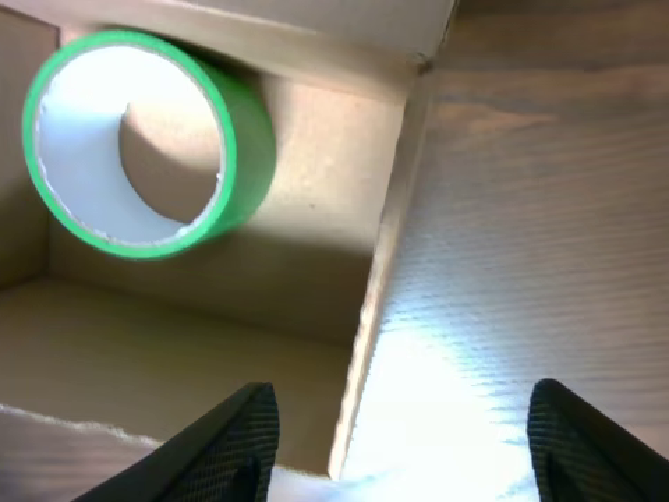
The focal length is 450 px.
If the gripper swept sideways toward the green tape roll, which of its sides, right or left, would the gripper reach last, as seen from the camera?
Left.
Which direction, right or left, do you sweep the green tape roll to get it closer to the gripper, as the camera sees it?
Right.
